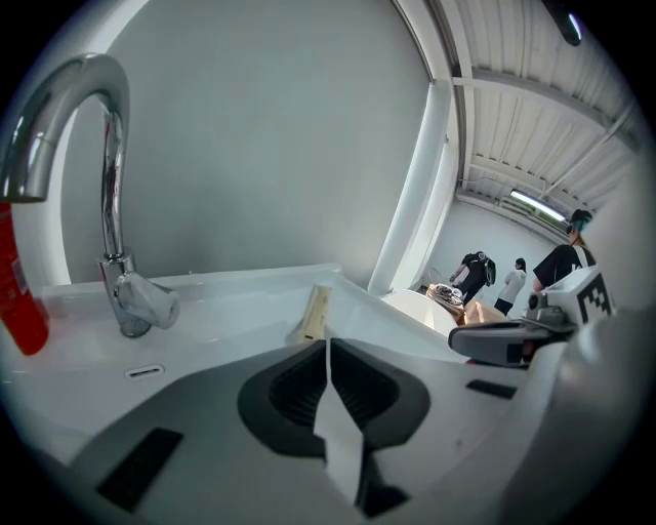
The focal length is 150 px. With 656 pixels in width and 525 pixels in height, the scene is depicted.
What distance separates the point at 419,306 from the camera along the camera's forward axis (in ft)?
4.808

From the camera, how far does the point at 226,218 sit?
0.339m

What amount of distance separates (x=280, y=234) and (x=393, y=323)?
1.390 feet

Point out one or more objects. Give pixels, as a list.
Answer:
- faucet (111, 206)
- beige tube (313, 313)

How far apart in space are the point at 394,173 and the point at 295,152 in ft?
2.405

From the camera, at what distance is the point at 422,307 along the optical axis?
146.3 cm

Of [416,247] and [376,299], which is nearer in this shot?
[376,299]

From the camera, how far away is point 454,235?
2865mm

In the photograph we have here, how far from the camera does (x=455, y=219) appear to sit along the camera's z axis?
2.837 metres

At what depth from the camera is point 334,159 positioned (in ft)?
1.643

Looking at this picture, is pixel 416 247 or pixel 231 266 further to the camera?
pixel 416 247

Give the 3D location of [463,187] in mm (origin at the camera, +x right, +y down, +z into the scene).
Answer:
(3096, -1726, 2628)

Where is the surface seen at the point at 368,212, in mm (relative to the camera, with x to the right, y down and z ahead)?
(228, -279, 821)

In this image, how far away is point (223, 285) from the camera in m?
0.276

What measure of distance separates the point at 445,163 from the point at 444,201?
0.535m

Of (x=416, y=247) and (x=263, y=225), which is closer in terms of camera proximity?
(x=263, y=225)

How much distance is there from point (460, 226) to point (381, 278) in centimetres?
312.1

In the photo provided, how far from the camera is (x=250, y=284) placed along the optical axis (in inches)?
12.79
